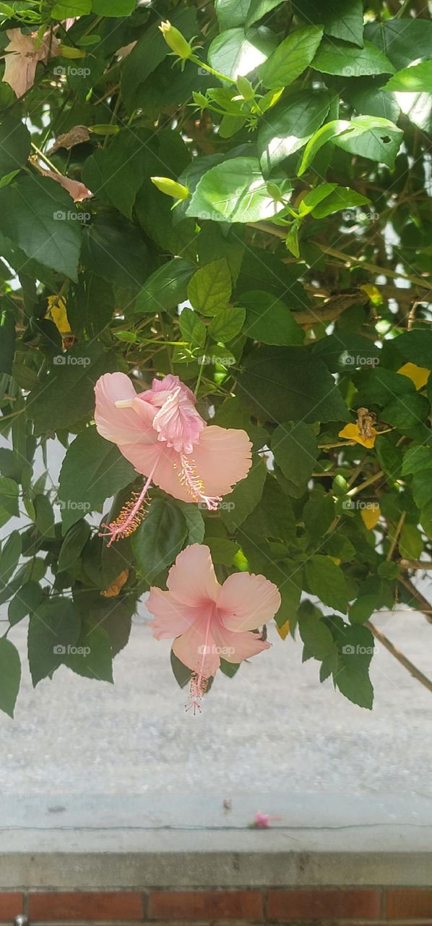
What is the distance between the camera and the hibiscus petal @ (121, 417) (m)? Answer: 0.882 m
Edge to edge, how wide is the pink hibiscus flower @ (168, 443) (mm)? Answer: 118 mm
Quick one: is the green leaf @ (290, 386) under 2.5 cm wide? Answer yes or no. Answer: no
